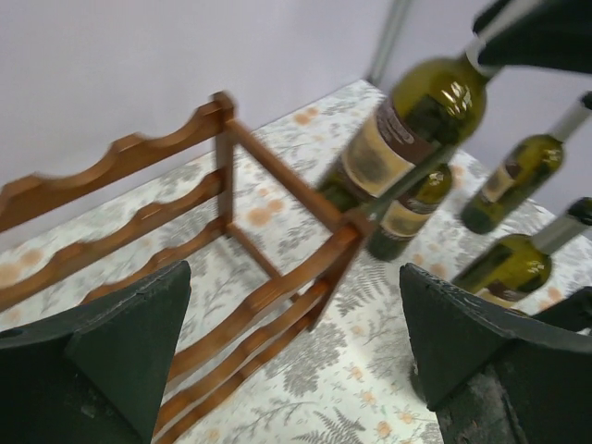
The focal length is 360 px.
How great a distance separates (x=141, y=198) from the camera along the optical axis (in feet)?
2.061

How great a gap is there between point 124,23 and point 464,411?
20.21 inches

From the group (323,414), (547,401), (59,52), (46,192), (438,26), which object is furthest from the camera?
(438,26)

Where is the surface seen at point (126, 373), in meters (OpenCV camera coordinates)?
(-0.046, 0.039, 0.095)

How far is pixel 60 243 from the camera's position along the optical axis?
55.6cm

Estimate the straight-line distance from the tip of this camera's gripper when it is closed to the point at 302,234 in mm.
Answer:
486

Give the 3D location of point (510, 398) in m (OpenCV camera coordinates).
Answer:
(0.043, 0.035, 0.073)

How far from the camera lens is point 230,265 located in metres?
0.580

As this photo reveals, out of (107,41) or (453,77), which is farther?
(107,41)

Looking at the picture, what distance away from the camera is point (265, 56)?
2.101 ft

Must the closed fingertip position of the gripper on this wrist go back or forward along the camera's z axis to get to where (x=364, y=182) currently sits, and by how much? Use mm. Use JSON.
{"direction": "forward", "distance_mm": 183}

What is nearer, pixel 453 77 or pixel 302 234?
pixel 453 77

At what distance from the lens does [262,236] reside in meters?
0.621

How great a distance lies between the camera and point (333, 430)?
46.7cm

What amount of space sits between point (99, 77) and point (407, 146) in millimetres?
399

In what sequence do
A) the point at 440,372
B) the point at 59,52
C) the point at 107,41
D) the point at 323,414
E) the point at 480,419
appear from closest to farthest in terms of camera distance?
1. the point at 480,419
2. the point at 440,372
3. the point at 59,52
4. the point at 107,41
5. the point at 323,414

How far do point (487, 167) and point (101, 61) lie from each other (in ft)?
2.564

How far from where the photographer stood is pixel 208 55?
0.553 meters

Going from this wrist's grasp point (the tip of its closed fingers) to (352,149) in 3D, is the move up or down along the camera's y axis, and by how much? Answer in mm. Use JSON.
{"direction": "up", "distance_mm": 89}

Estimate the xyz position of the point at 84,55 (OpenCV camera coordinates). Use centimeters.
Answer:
(-25.3, -20.3, 42.4)

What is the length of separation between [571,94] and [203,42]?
66.0 centimetres

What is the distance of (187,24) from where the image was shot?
49.0 centimetres

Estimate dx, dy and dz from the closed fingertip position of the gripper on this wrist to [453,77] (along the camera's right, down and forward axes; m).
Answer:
(0.113, -0.125, 0.105)

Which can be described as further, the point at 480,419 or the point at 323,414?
the point at 323,414

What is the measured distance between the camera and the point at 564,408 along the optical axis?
60mm

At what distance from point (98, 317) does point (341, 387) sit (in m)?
0.472

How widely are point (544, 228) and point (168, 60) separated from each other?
526 mm
